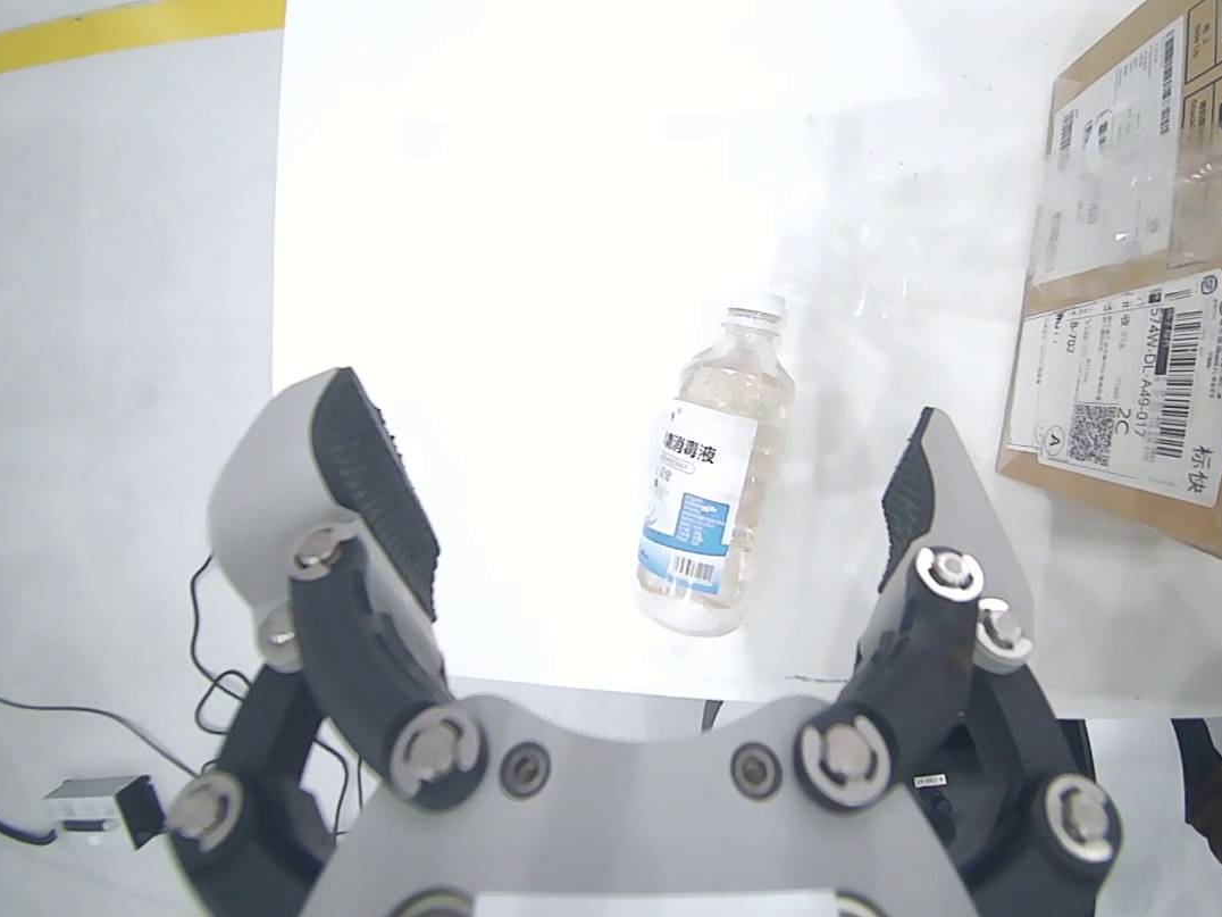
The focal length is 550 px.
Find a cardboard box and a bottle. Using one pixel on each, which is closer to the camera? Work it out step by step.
Cardboard box: pixel (1219, 205), depth ≈ 17.6 cm
Bottle: pixel (719, 463), depth ≈ 26.6 cm
Compare the depths: 17.6 < 26.6
Answer: cardboard box
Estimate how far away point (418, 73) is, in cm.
34.9
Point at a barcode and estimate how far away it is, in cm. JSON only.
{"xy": [1183, 355], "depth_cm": 18.7}
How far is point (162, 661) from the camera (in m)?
1.028
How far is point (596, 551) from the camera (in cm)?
34.6
